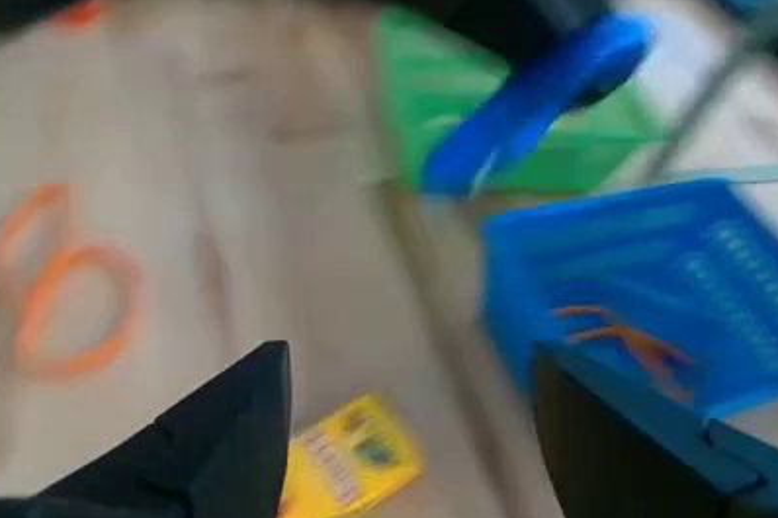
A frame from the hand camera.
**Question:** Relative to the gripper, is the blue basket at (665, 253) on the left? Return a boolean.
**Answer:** False

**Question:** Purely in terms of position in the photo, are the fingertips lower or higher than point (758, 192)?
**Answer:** Lower.

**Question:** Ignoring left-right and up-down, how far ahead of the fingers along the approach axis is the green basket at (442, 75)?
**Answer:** 14 in.

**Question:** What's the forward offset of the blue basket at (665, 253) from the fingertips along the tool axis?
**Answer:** 9 in.

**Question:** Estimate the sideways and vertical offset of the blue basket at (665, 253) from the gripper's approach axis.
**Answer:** Right 6 in, down 3 in.

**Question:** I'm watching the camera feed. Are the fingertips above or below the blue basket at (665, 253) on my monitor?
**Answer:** Below.

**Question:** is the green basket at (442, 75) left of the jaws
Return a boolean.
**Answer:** False

